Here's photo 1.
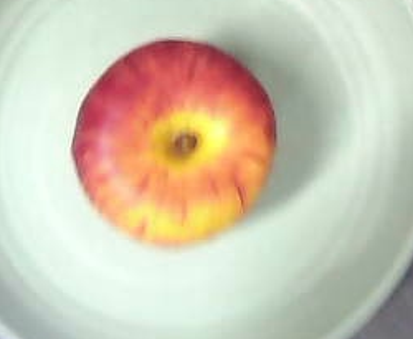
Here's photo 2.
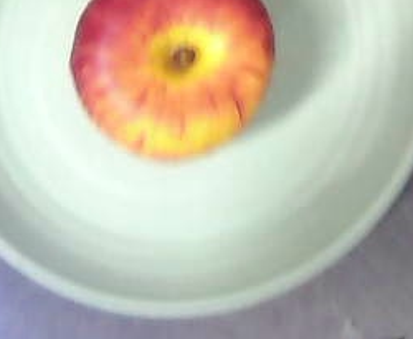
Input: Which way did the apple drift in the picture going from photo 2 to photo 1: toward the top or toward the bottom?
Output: toward the bottom
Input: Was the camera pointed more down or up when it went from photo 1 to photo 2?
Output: down
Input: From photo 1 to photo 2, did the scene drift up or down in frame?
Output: up
